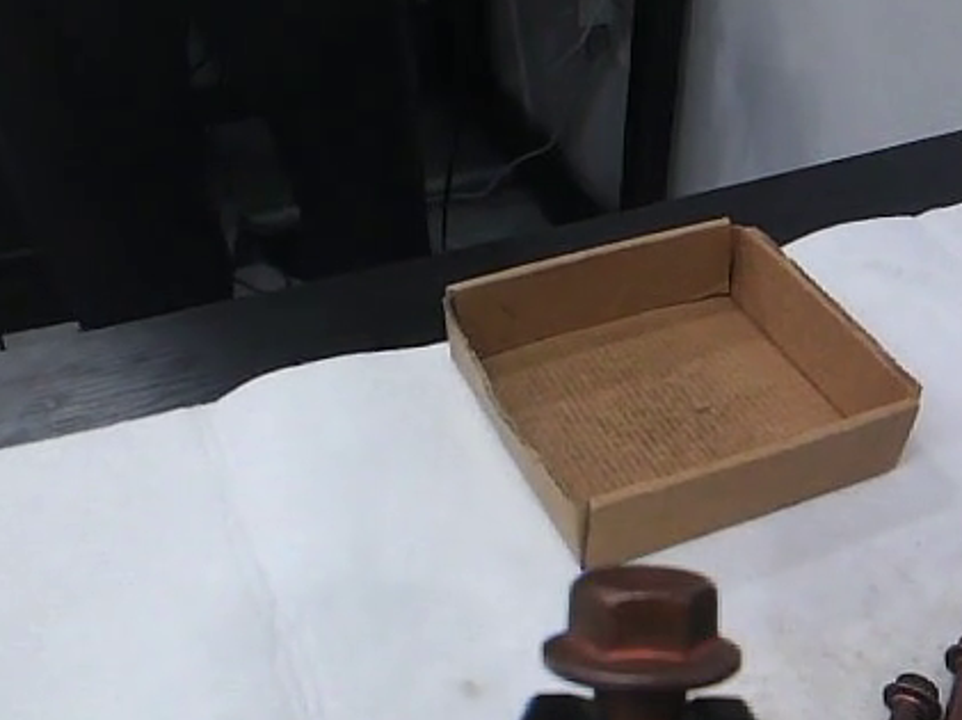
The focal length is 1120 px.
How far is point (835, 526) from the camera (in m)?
0.464
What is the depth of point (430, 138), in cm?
205.7
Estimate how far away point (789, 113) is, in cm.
132.5
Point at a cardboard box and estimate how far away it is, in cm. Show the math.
Position in the image: (675, 387)
Edge pixels: (501, 435), (851, 319)
Size in the image = sqrt((851 - 501)^2 + (435 - 319)^2) = 369 px
True size ≈ 16.7 cm
Distance = focal length * true size / size in the image = 1120 * 16.7 / 369 = 50.7 cm
